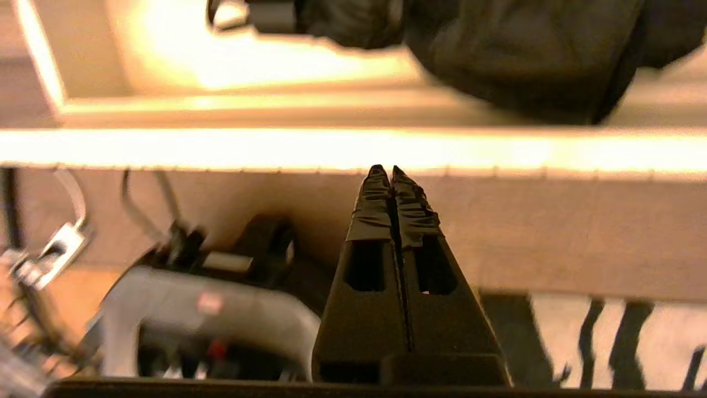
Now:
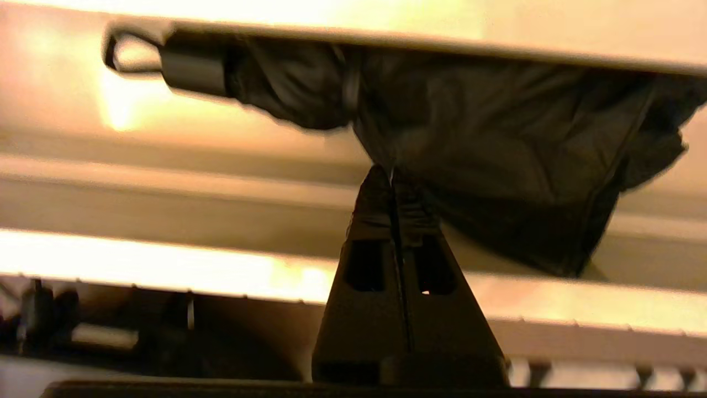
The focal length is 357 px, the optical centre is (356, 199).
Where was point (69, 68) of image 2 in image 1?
[187, 32]
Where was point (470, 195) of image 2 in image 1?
[496, 73]
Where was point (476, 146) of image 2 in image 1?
[497, 29]
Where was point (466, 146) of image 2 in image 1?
[488, 31]
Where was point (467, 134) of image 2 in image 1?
[488, 20]
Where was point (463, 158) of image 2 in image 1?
[487, 42]
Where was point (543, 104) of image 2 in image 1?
out of view
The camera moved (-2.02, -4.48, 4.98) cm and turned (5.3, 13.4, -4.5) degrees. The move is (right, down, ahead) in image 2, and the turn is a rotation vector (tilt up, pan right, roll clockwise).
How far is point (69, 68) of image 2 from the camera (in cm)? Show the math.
Same point in image 1: (187, 32)
Lens distortion: small
With the camera's turn undone = (187, 32) rotated by (-5.3, -13.4, 4.5) degrees = (95, 32)
Parallax in y = 32 − 68 = -36 px
Pixels from centre = 32 − 199 = -167 px
Depth = (focal length × move down − pixels from centre × move ahead) / parallax = (357 × (-4.48) − (-167) × 4.98) / (-36) = (-1599.36 − (-831.66)) / (-36) = -767.7 / (-36) = 21.3 cm
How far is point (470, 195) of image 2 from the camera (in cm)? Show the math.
Same point in image 1: (496, 73)
Lens distortion: small
With the camera's turn undone = (496, 73) rotated by (-5.3, -13.4, 4.5) degrees = (411, 123)
Parallax in y = 123 − 195 = -72 px
Pixels from centre = 123 − 199 = -76 px
Depth = (focal length × move down − pixels from centre × move ahead) / parallax = (357 × (-4.48) − (-76) × 4.98) / (-72) = (-1599.36 − (-378.48)) / (-72) = -1220.88 / (-72) = 17.0 cm
